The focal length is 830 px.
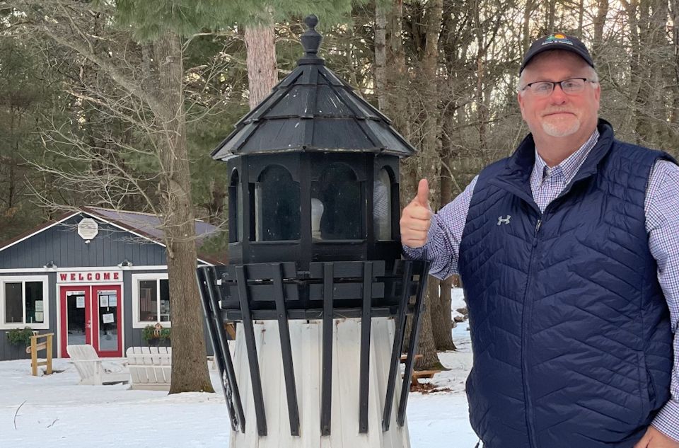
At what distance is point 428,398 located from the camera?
1120cm

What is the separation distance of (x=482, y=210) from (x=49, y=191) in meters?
27.9

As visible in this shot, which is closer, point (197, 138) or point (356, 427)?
point (356, 427)

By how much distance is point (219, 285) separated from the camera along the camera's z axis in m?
3.92

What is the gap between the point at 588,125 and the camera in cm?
289

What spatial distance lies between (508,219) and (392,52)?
12075mm

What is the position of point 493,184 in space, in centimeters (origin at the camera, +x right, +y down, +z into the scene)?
(58, -15, 312)

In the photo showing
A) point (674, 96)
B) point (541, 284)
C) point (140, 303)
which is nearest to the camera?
point (541, 284)

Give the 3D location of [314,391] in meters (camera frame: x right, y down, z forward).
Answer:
(-0.11, 0.74, 3.70)

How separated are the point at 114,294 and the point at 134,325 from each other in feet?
3.43

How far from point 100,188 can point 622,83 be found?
892 centimetres

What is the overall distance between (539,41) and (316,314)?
4.90 feet

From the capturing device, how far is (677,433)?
259 cm

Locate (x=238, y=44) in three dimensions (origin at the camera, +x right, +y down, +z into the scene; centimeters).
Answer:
(-198, -350, 1619)

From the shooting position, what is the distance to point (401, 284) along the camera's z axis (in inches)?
151

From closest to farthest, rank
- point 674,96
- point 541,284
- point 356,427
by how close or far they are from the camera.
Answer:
1. point 541,284
2. point 356,427
3. point 674,96

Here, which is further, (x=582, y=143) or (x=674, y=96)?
(x=674, y=96)

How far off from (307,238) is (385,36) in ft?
37.2

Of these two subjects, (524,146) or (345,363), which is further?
(345,363)

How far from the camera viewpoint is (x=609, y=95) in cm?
1338

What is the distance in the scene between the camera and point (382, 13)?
44.5 ft

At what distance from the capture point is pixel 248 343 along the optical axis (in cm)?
363

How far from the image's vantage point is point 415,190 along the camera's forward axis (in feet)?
50.6
